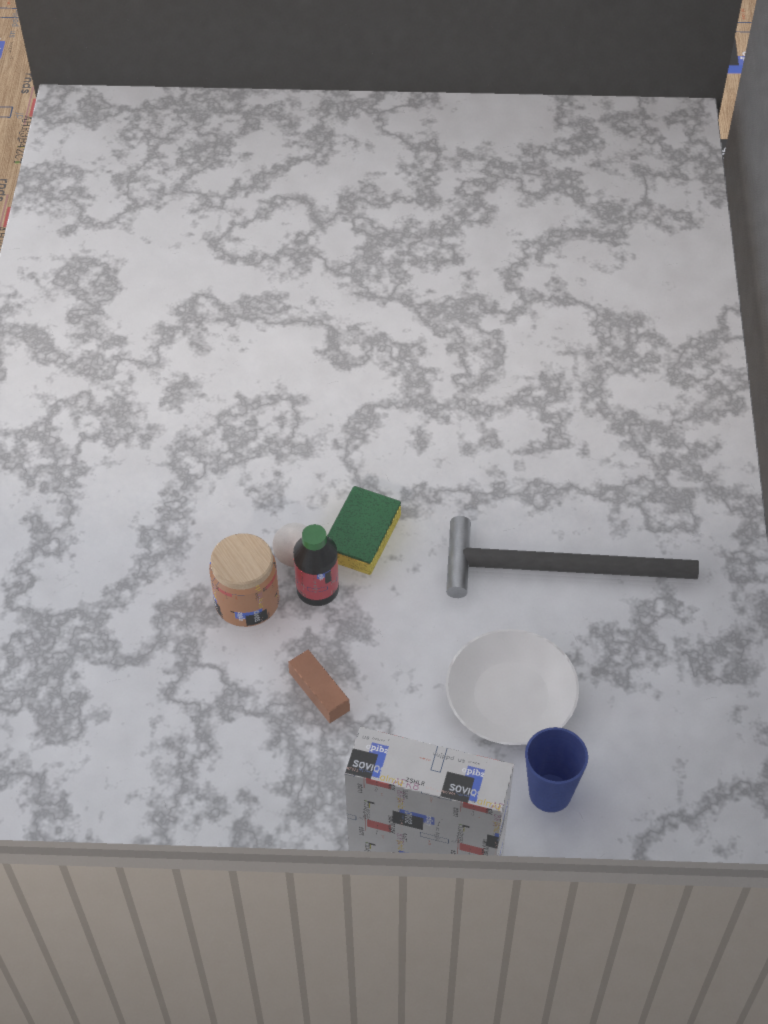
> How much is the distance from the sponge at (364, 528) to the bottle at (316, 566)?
Best guess: 0.12 meters.
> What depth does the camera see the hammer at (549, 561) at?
About 2.15 meters from the camera.
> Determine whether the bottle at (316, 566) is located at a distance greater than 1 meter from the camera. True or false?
true
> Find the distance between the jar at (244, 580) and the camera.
Around 2.05 meters.
